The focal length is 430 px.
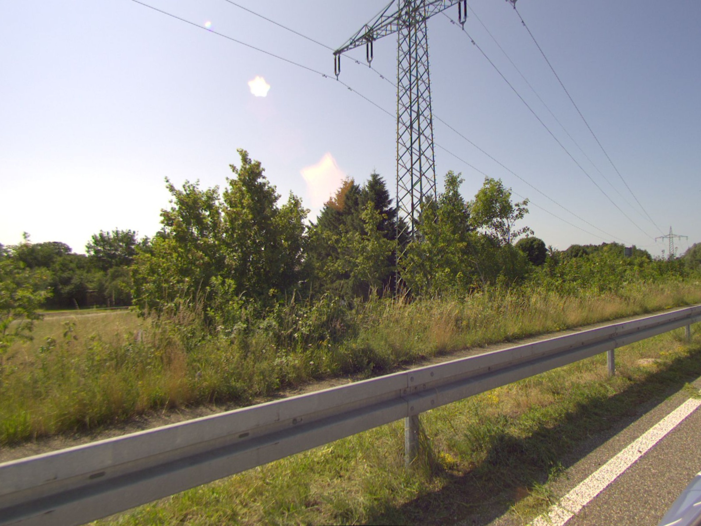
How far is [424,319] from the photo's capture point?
365 inches

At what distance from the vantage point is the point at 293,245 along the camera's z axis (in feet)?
32.6

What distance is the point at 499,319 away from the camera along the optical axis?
10497 millimetres

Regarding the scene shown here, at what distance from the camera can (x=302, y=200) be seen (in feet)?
35.7

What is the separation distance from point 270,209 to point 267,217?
0.69 metres

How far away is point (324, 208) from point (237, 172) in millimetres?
55831

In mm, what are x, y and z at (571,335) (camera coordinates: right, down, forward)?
(5469, 1723, 10624)

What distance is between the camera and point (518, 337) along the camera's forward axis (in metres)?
10.4

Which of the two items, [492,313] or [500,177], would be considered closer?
[492,313]

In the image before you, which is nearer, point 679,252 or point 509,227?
point 509,227

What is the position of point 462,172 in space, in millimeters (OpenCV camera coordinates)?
(6099, -4717, 23482)

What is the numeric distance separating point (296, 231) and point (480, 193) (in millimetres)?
15333

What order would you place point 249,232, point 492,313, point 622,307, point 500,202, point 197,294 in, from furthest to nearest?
1. point 500,202
2. point 622,307
3. point 492,313
4. point 249,232
5. point 197,294

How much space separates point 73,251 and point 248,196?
8066cm

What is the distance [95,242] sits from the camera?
78.4 meters

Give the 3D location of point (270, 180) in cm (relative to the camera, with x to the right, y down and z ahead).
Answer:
(-191, -191, 1047)

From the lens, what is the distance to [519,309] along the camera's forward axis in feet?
40.0

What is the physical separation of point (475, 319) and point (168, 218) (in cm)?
727

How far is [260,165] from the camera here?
980cm

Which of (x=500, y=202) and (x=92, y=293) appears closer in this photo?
(x=500, y=202)

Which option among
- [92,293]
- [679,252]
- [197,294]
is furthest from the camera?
[92,293]

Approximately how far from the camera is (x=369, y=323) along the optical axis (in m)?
8.80

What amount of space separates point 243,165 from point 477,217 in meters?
17.9
